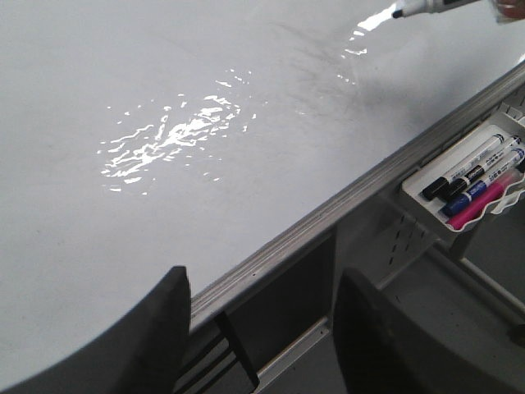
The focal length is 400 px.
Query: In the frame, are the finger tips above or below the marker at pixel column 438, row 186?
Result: The finger tips appear below the marker at pixel column 438, row 186 in the frame.
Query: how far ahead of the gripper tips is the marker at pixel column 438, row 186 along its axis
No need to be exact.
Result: Approximately 14 inches.
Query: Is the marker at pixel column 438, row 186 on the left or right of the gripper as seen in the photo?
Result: Should be right.
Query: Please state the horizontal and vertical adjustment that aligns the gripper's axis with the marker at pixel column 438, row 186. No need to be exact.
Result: You'd move 9 inches to the right and 4 inches down.
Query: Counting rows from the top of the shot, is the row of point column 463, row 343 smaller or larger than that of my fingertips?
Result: The row number is larger for point column 463, row 343.
